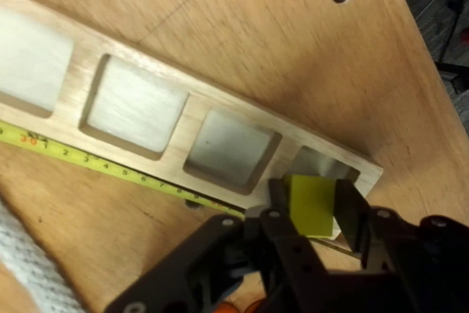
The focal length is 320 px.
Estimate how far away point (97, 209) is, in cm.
17.7
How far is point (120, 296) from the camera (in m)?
0.09
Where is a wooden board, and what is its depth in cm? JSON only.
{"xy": [87, 91], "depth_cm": 14.0}
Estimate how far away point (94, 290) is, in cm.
19.7
